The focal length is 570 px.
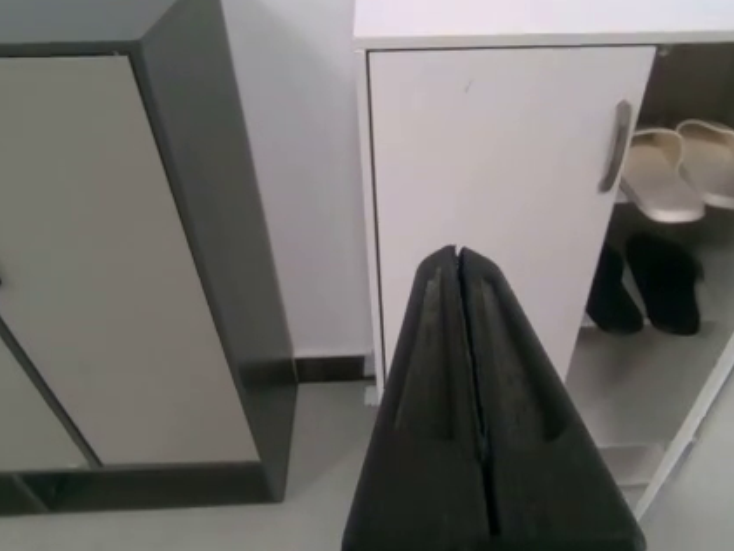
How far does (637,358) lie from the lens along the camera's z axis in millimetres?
1089

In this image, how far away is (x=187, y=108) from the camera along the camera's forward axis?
0.64 m

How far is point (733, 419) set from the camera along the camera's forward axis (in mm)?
1116

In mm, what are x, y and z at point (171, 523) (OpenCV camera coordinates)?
(-358, 457, 1069)

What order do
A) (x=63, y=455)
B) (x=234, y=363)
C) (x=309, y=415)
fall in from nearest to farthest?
(x=234, y=363) < (x=63, y=455) < (x=309, y=415)

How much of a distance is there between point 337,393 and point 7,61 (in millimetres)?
872

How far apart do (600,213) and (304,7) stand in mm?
479

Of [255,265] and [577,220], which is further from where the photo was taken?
[255,265]

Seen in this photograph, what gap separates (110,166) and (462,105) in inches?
13.91

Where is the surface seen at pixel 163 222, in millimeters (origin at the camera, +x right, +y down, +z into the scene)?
(-219, -57, 639)

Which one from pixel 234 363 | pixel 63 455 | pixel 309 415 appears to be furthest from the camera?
pixel 309 415

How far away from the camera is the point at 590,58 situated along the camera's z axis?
0.52m

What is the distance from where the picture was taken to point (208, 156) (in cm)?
70.0

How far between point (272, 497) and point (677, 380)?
76.6 centimetres

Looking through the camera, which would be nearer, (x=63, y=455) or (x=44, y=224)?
(x=44, y=224)

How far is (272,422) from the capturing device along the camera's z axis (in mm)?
1018

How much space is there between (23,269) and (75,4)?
298 millimetres

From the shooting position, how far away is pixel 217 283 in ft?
2.37

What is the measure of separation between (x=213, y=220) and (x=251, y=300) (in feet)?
0.70

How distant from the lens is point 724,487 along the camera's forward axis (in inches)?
40.60

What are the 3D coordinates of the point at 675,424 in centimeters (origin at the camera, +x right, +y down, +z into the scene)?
(55.1, 26.7, 98.3)

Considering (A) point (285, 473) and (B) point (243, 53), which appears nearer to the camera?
(B) point (243, 53)

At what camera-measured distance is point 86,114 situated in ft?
1.84
